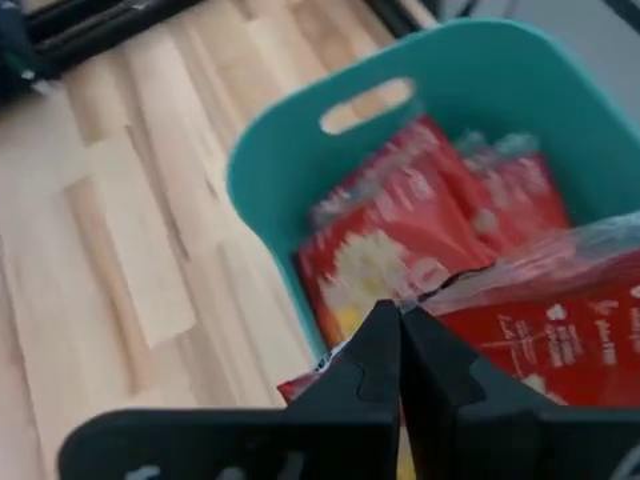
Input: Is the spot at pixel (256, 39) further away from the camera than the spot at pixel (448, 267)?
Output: Yes.
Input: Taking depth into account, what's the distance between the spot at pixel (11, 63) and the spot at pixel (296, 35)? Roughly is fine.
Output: Straight line: 26 cm.
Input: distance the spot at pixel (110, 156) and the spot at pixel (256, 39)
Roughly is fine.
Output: Close to 17 cm.
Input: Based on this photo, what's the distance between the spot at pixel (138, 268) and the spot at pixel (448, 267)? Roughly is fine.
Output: About 27 cm.
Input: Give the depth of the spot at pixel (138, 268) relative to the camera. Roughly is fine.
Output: It's roughly 36 cm from the lens.
